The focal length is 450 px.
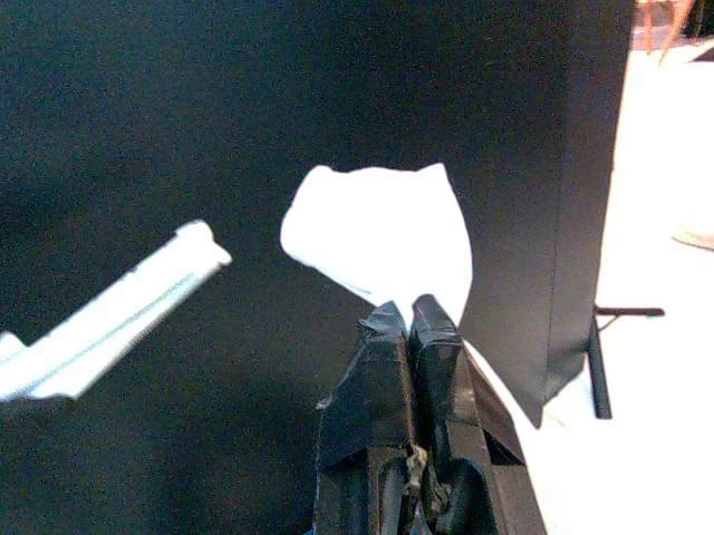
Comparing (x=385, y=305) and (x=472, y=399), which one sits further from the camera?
(x=385, y=305)

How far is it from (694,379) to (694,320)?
0.536ft

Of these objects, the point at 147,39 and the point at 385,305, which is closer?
the point at 385,305

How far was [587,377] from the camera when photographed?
3.012 feet

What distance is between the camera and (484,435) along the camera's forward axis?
6.8 cm

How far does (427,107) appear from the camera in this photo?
0.402 m

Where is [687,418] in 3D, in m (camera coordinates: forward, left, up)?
(0.826, -0.607, -0.285)

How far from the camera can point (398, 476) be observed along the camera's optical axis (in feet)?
0.203

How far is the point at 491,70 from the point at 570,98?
0.158m

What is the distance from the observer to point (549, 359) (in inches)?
31.58

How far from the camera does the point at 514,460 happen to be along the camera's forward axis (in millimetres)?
68

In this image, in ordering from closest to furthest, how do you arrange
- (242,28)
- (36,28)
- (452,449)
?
(452,449)
(36,28)
(242,28)

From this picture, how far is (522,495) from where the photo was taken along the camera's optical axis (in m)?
0.064

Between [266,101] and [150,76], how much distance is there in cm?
7.4

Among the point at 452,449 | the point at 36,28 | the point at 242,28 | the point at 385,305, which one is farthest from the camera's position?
the point at 242,28

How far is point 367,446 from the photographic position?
0.204ft

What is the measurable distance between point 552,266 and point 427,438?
0.674m

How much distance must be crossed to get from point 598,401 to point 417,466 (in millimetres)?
939

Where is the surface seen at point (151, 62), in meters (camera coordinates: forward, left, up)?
(0.263, 0.121, 0.117)

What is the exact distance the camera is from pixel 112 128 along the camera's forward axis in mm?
265

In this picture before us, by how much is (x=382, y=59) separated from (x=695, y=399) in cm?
89.9

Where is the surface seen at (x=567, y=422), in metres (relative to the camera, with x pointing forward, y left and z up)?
(0.860, -0.401, -0.305)

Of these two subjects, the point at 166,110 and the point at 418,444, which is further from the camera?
the point at 166,110
